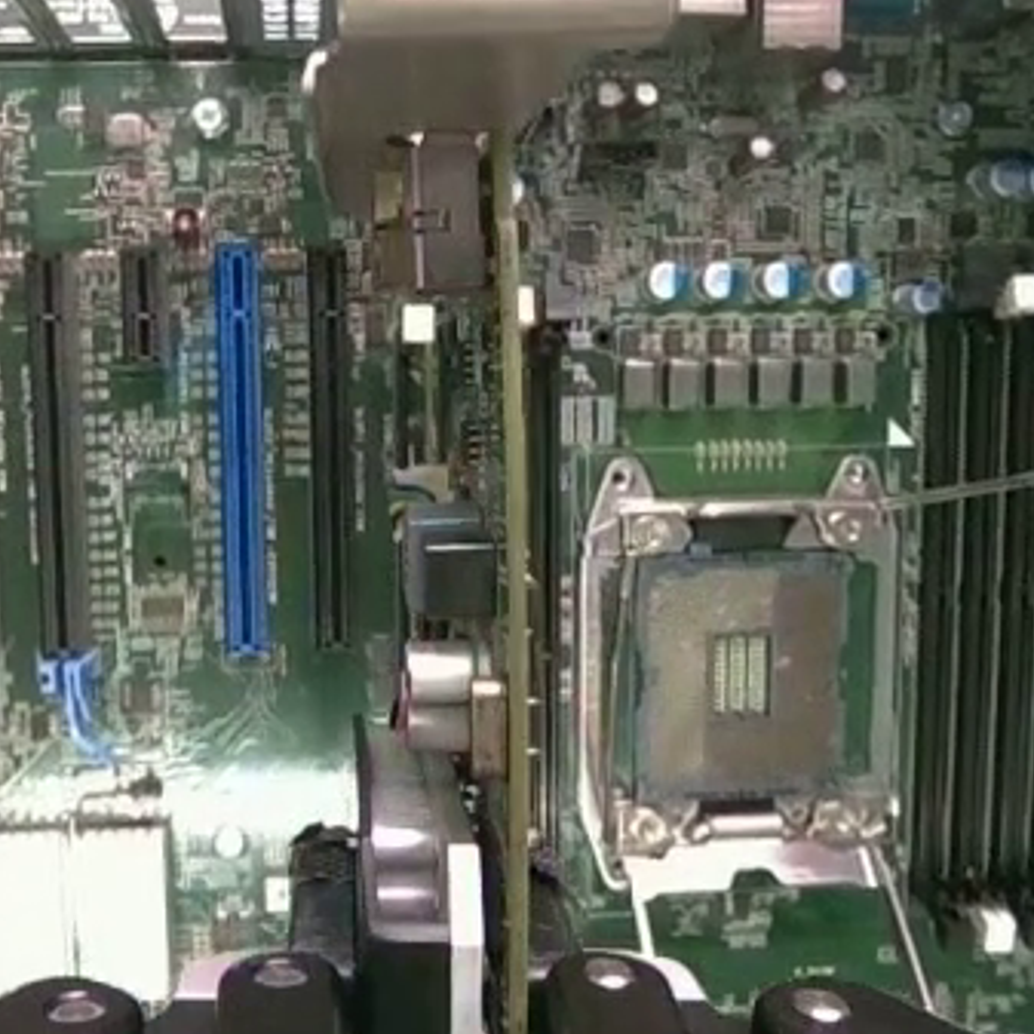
<question>Suppose the green motherboard at pixel (148, 676) moved straight down the image without any sideways drift. Would it end up in the left half of the frame?
A. no
B. yes</question>
<answer>B.</answer>
<question>After flipping this image so left swaps with right, is the CPU socket on the left or right?
A. right
B. left</question>
<answer>B.</answer>
